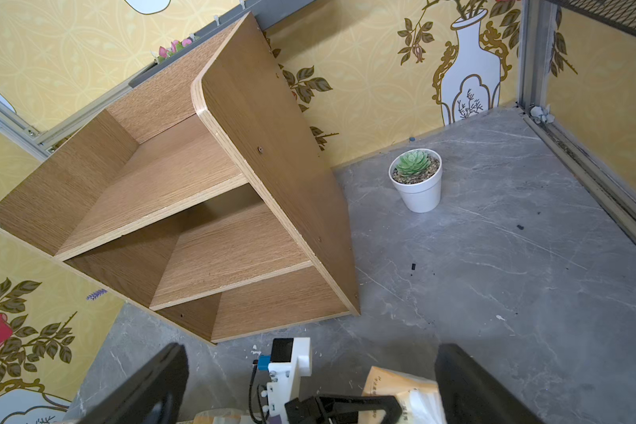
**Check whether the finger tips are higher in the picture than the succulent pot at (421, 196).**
No.

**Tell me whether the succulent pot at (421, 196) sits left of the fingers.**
no

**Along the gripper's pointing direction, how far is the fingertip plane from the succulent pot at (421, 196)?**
Still 0.378 metres.

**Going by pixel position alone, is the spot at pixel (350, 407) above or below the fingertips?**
In the picture, the spot at pixel (350, 407) is below the fingertips.

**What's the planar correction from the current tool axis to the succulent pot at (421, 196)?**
Go 0.204 metres to the right and 0.115 metres down.

